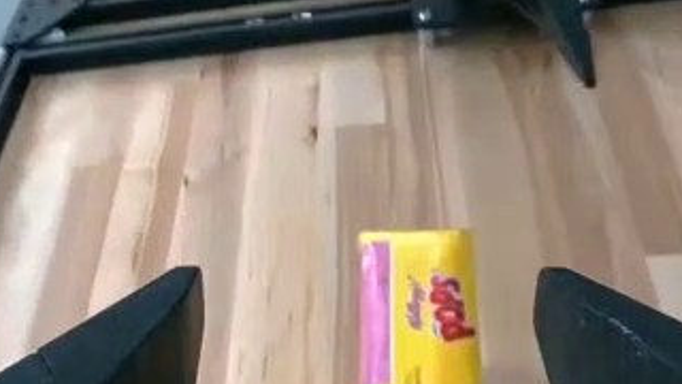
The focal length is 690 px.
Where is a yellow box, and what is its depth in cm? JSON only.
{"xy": [418, 280], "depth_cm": 23.4}
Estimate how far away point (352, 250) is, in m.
0.399
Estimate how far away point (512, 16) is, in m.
0.476
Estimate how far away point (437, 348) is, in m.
0.218
